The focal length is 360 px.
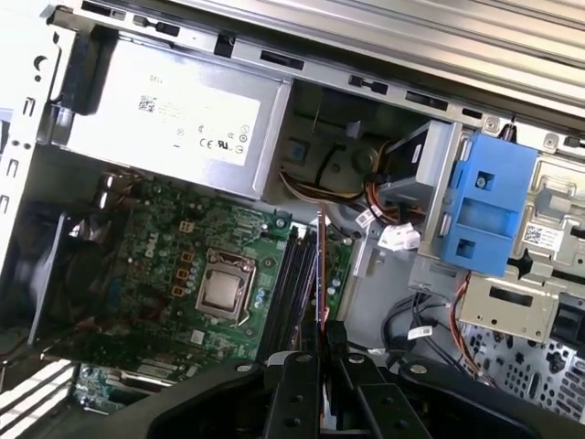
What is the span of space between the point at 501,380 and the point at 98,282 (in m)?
0.367

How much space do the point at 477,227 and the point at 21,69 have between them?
293 millimetres

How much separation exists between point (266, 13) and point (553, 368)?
32.1cm

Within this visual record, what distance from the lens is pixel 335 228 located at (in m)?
0.373

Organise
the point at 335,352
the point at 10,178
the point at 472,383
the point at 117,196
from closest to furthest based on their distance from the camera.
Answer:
1. the point at 472,383
2. the point at 335,352
3. the point at 10,178
4. the point at 117,196

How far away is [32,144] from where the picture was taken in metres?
0.214

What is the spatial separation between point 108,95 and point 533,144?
27.0 centimetres

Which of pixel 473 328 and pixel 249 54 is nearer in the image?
pixel 249 54

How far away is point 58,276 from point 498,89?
306mm

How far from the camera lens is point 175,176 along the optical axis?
230 mm

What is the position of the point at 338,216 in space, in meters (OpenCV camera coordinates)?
(0.048, -0.008, 0.385)

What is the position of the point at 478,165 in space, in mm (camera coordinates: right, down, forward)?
(114, -36, 220)

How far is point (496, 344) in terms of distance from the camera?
343mm

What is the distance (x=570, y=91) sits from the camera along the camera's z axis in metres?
0.214

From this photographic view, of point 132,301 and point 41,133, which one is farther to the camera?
point 132,301

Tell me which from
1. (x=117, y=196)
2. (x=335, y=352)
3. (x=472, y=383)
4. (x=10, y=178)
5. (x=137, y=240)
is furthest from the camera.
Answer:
(x=137, y=240)

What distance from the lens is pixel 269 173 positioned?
0.234m

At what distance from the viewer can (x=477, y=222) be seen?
225 millimetres

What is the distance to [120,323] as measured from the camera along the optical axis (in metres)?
0.376

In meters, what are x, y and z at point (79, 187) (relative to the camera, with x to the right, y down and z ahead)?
(-0.167, -0.028, 0.281)

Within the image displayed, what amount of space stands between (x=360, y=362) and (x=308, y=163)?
28.5cm

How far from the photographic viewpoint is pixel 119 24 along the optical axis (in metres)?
0.217

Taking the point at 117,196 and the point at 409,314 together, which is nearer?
the point at 117,196
